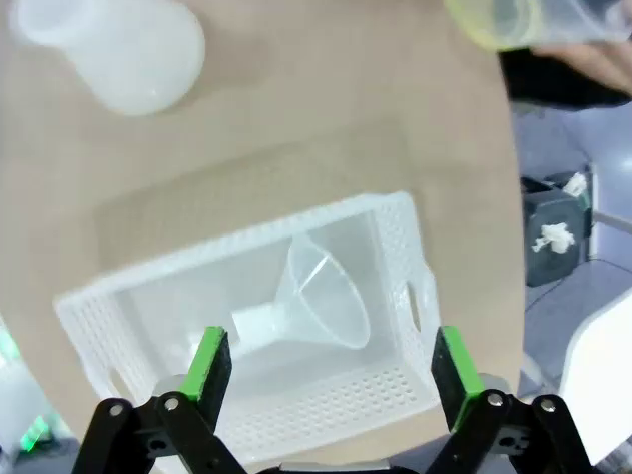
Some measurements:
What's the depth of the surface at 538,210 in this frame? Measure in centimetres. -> roughly 86.0 centimetres
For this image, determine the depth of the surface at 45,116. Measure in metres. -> roughly 0.256 metres
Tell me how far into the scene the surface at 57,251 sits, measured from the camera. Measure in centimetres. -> roughly 28.9 centimetres
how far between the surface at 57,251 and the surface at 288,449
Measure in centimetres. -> roughly 29.1 centimetres
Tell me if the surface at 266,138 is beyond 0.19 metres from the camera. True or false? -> true
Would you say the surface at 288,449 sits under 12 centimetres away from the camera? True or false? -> false
